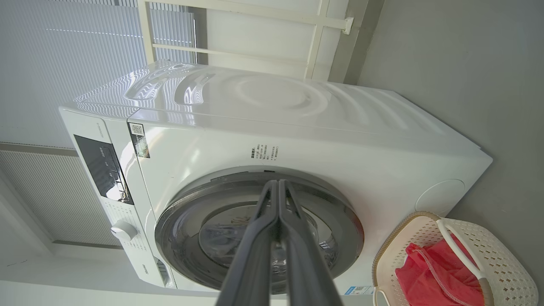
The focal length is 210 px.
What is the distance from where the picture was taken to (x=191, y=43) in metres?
1.104

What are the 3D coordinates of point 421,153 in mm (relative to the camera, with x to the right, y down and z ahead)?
(285, -30, 386)

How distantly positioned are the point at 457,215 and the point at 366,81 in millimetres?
750

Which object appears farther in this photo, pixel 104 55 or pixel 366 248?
pixel 104 55

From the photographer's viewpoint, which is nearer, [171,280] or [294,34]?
[171,280]

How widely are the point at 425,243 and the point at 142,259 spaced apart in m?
0.734

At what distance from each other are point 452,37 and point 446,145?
1.280 feet

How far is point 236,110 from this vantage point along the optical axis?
0.435m

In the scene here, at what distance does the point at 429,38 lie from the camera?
64.3 cm

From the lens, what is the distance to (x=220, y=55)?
1175 millimetres

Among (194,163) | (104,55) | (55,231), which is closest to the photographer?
(194,163)

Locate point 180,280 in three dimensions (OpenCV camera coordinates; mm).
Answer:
(-277, 339, 630)

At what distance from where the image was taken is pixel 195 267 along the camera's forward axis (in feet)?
1.785

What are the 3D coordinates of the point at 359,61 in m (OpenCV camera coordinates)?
(0.444, -0.539, 1.030)

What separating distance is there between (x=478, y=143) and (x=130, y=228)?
0.845 metres

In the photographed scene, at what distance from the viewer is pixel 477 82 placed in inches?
18.81

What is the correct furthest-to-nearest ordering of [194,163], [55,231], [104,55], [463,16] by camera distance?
[55,231]
[104,55]
[463,16]
[194,163]

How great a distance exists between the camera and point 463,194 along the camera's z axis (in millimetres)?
437

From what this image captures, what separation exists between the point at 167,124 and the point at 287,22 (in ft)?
3.393

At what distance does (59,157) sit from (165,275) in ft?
4.559

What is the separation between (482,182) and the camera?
1.448ft

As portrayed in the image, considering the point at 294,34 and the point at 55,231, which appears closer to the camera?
the point at 294,34

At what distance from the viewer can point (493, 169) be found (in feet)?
1.385
